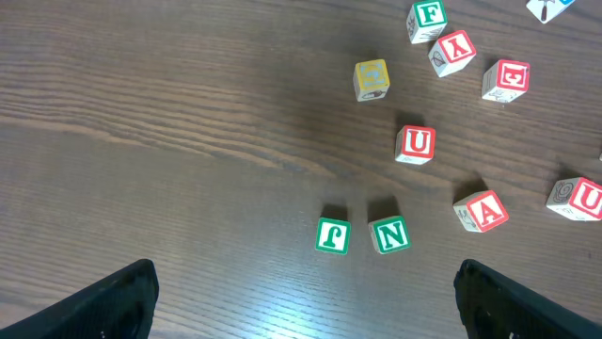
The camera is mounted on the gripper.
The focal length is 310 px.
Turn the image a quarter turn anticlockwise: which of the yellow-faced cube near 371,75 or the block near 427,17 is then nearer the left-hand edge? -> the block
Tap the block near 427,17 on its left side, camera view. Does the block near 427,17 end up closer or farther, relative to the green-edged cube near 333,236? -> farther
Shifting the block near 427,17 which way, right or left in the camera view, would widen the horizontal gap between it and the green-edged cube near 333,236? -> right
Rotate this image 180 degrees: would the green-edged cube near 333,236 then appear lower than the block near 427,17? -> no
